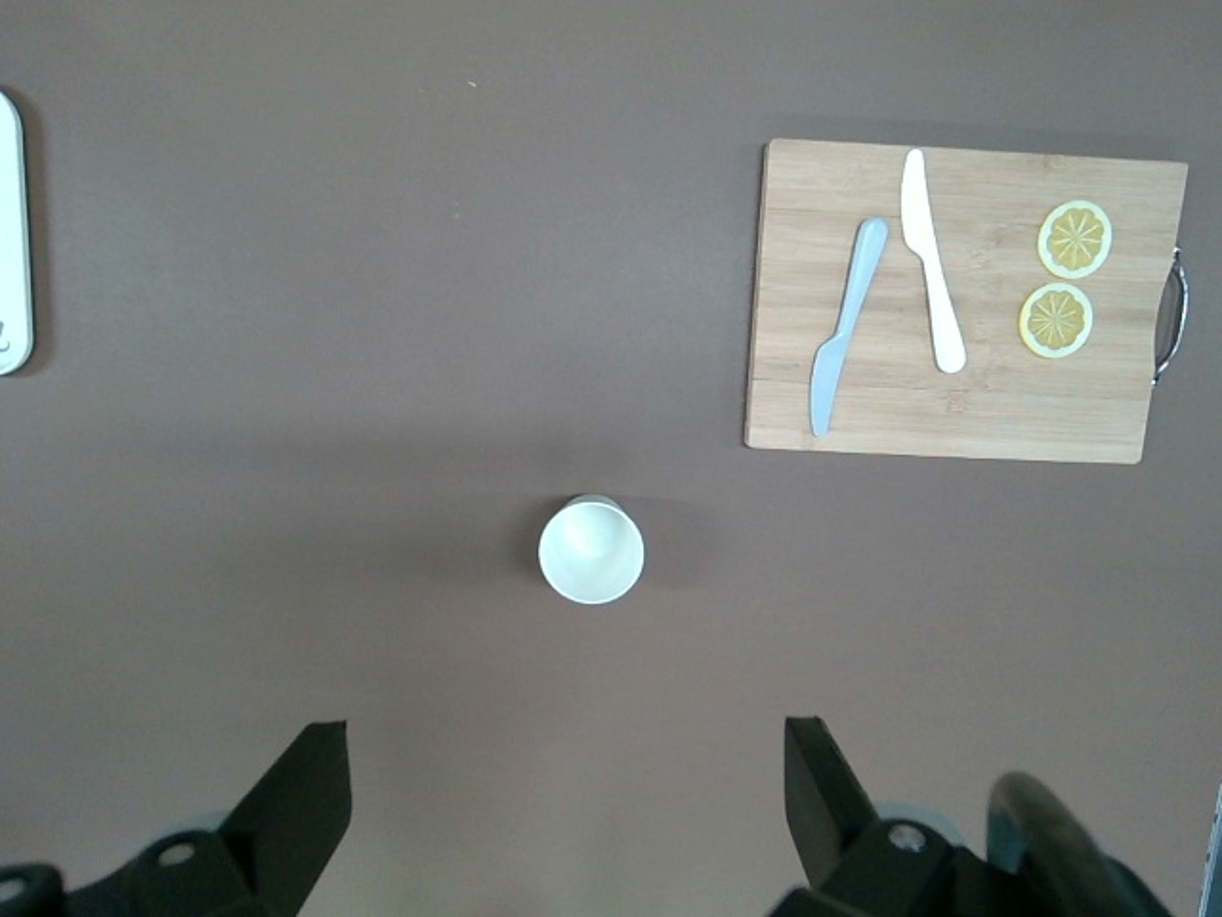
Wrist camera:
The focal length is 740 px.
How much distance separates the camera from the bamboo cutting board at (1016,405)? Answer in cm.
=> 60.1 cm
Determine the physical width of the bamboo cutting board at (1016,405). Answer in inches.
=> 12.9 in
